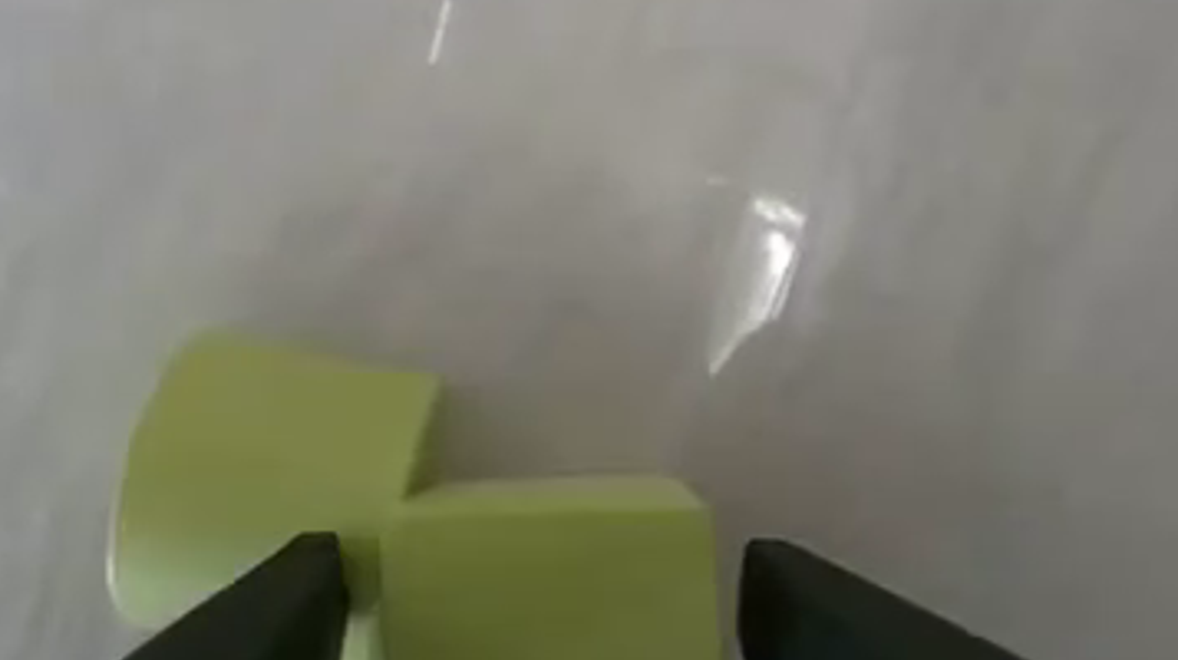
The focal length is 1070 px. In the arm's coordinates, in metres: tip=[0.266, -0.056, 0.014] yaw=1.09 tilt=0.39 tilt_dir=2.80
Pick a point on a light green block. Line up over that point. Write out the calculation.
Light green block: at (552, 645)
Spot straight below the gripper: (547, 582)
Offset right in the picture ≈ 0.001 m
Offset up in the picture ≈ -0.005 m
Picture right, in the arm's axes = (cos(yaw), sin(yaw)) = (cos(1.09), sin(1.09)) = (0.462, 0.887)
Picture up, in the arm's axes = (-sin(yaw), cos(yaw)) = (-0.887, 0.462)
Move = offset right × picture right + offset up × picture up = 0.001 × (0.462, 0.887) + (-0.005) × (-0.887, 0.462) = (0.005, -0.001) m
Goal = tip + move = (0.266, -0.056) + (0.005, -0.001) = (0.271, -0.057) m
Distance to move = √(0.005² + (-0.001)²) = 0.005 m
Lined up before moving (within 0.02 m)? 0.005 < 0.02, so yes
